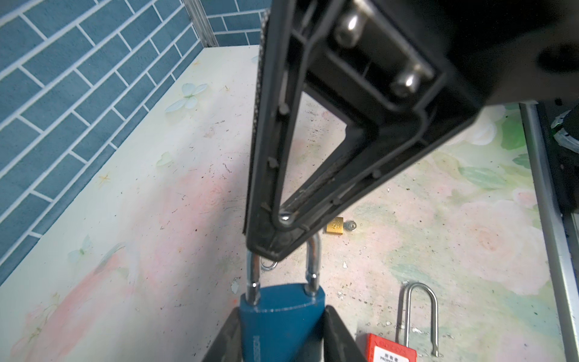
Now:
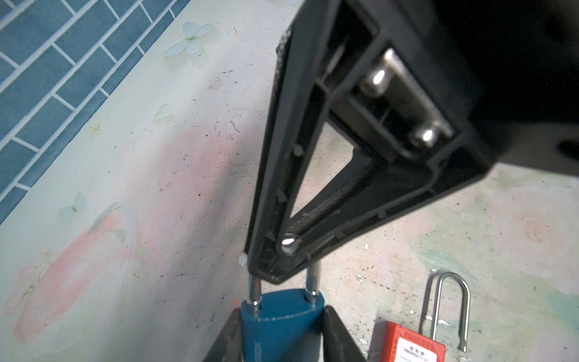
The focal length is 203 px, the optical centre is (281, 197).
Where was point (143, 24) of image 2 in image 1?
[149, 88]
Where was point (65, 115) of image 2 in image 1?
[78, 168]
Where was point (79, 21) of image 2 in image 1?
[95, 91]
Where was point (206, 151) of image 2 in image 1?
[202, 191]
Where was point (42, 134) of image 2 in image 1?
[56, 186]
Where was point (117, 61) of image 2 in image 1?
[125, 119]
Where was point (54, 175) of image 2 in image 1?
[65, 222]
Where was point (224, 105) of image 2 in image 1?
[218, 150]
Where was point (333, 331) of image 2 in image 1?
on the gripper
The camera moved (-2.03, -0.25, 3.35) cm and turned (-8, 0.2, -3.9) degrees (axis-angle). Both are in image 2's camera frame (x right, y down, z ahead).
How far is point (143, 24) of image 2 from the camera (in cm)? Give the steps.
Match in image 1: (149, 88)
Lens distortion: small, but non-square pixels can throw off triangulation
Estimated depth ≈ 44.9 cm
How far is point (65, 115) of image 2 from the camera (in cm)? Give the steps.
Match in image 1: (78, 168)
Lens distortion: small
Without the rotation = (78, 168) rotated by (8, -0.2, 3.9) degrees = (73, 124)
Disparity in y = 124 − 115 = 9 px, too small to triangulate
Estimated depth ≈ 38.0 cm
